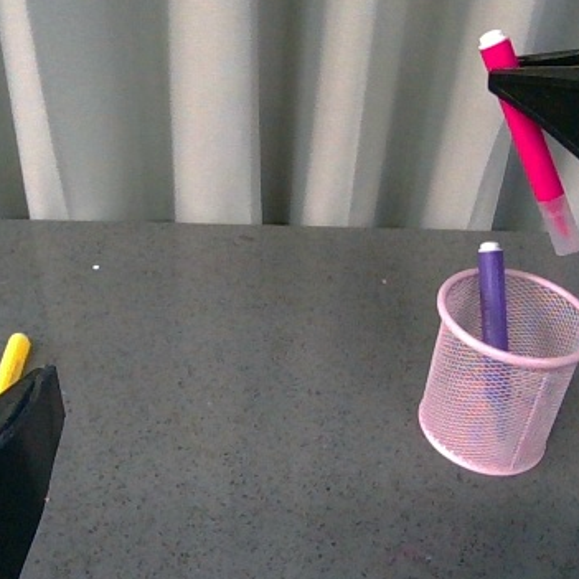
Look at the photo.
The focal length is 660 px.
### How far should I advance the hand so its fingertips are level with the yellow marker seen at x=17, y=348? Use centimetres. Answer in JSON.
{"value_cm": 29.5}

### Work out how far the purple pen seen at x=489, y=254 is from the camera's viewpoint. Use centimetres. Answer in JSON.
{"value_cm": 39.7}

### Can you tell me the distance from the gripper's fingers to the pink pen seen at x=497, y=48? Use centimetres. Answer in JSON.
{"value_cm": 25.4}

